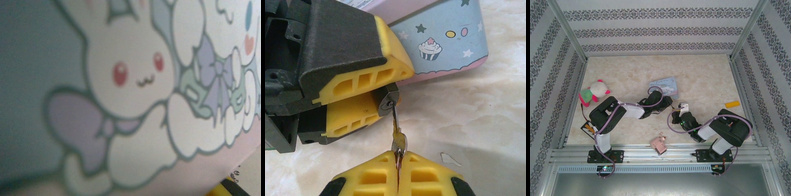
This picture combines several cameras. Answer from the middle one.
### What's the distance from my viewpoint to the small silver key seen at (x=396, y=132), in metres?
Approximately 0.10 m.

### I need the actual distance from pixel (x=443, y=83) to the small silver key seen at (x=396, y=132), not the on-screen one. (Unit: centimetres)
Estimated: 9 cm.

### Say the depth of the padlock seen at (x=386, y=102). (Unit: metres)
Maybe 0.11 m.

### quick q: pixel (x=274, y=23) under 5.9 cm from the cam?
No

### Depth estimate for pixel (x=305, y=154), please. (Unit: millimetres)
173 mm, roughly.

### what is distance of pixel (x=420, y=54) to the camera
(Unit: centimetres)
It's about 13 cm away.

